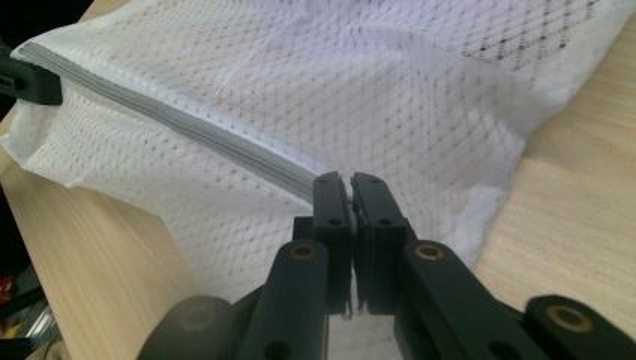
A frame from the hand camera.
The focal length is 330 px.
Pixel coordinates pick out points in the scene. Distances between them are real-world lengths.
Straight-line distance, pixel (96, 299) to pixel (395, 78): 238mm.
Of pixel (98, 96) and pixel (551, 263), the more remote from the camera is pixel (98, 96).
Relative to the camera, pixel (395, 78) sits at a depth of 148mm.
